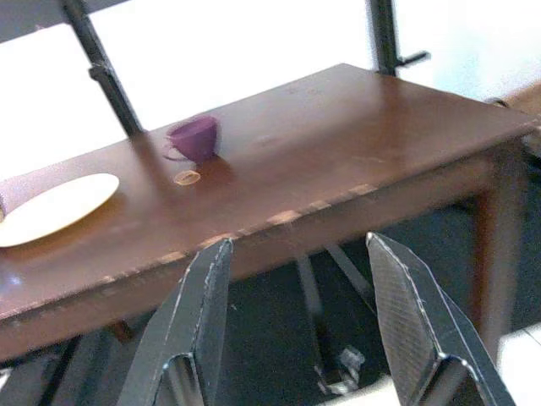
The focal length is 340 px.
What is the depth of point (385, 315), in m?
0.096
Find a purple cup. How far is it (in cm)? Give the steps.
Position in the image: (194, 139)
Edge pixels: (167, 134), (216, 141)
Apparent span = √((216 − 167)² + (141 − 134)²) = 49 px
Physical span ≈ 8.2 cm
Depth = focal length × physical span / apparent span = 340 × 8.2 / 49 = 56.9 cm
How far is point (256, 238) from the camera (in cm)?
37.5
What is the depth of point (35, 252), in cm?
46.3
